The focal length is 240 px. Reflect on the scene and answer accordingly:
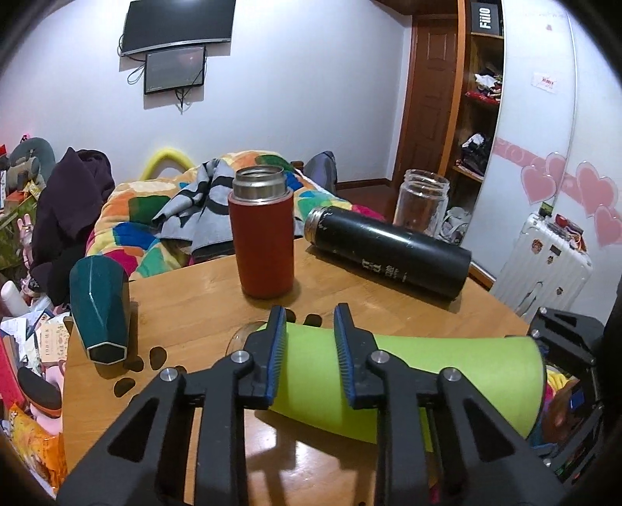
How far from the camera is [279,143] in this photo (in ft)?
5.768

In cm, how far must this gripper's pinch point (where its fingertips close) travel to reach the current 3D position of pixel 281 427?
9.4

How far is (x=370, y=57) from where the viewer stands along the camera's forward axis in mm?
1630

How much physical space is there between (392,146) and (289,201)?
260.1 cm

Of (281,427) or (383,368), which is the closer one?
(383,368)

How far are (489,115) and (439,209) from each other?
1609mm

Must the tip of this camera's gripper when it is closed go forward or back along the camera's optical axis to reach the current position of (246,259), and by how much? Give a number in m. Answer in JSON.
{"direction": "forward", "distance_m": 0.093}

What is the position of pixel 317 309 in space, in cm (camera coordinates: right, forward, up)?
(0.6, 24.2, -5.9)

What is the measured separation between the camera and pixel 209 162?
590mm

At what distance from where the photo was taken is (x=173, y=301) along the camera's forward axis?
0.236m

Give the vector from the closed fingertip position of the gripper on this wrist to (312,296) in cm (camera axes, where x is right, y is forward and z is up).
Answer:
(0.2, 12.8, -1.4)

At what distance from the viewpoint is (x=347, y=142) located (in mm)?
2073

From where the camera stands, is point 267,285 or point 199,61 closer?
point 267,285

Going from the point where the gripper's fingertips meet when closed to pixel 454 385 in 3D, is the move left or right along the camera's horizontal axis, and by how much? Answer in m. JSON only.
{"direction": "right", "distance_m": 0.047}

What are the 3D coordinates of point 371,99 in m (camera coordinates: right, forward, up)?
(0.574, 1.915, 1.464)

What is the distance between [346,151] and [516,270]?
6.023 feet

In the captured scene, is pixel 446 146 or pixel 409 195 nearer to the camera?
pixel 409 195

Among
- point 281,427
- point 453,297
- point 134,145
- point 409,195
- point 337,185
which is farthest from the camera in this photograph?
point 337,185

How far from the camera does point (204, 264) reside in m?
0.300

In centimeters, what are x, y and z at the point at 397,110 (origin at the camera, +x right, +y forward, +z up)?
(92.2, 211.7, 151.6)

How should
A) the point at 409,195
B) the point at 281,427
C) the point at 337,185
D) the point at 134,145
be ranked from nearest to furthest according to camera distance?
the point at 281,427 → the point at 409,195 → the point at 134,145 → the point at 337,185

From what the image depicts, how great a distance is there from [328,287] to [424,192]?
17.0 cm

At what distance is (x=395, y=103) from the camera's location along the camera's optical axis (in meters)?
2.071

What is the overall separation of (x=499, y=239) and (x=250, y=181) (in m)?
1.483

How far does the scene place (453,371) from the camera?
2.56 inches

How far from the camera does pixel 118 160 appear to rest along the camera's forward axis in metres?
1.151

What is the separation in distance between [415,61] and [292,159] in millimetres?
1696
